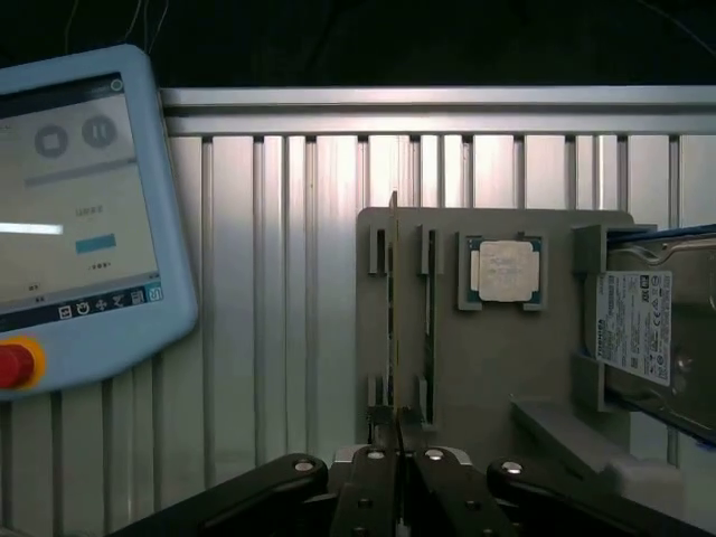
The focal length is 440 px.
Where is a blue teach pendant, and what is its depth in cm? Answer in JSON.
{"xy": [79, 224], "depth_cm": 30.5}
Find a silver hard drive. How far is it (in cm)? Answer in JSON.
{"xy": [649, 335], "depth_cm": 24.6}
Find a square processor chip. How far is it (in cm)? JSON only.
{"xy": [506, 271], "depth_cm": 31.2}
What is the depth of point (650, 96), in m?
0.33
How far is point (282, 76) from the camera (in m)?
1.13
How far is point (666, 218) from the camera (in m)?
0.33
